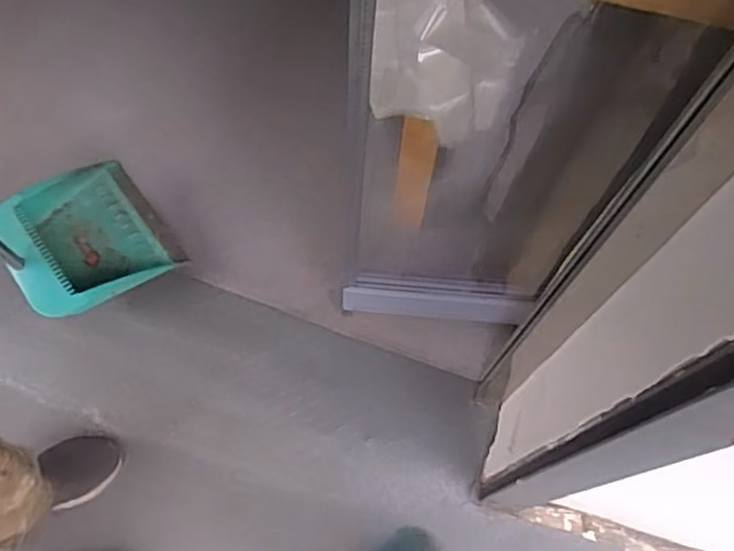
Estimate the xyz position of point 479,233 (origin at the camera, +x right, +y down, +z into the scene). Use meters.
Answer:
(0.206, -0.080, 1.278)

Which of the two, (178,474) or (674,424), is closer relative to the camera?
(674,424)

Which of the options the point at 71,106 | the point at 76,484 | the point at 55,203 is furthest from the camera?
the point at 71,106

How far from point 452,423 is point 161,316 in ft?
1.862

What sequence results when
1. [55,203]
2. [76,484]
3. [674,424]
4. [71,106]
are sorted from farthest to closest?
1. [71,106]
2. [55,203]
3. [76,484]
4. [674,424]

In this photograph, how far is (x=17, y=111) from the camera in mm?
1826

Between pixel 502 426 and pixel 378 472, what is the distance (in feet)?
0.743

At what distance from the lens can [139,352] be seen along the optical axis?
47.99 inches

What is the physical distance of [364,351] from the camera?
1255 mm

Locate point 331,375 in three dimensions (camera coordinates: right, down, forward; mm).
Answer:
(-69, 182, 1222)

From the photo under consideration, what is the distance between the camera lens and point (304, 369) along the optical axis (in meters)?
1.227

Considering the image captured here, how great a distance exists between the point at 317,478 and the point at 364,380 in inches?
7.38

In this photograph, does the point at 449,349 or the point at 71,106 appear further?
the point at 71,106

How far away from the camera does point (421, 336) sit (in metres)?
1.247

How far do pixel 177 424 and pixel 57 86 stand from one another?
3.749ft

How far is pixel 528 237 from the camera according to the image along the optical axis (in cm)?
120.8

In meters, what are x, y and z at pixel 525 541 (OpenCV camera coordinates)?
(0.259, 0.445, 1.168)

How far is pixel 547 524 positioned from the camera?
1.189m

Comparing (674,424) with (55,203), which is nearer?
(674,424)

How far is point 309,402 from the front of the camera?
3.958ft

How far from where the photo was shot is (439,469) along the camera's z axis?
3.880ft

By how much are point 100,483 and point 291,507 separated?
33.6cm

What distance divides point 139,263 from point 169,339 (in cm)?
15.7
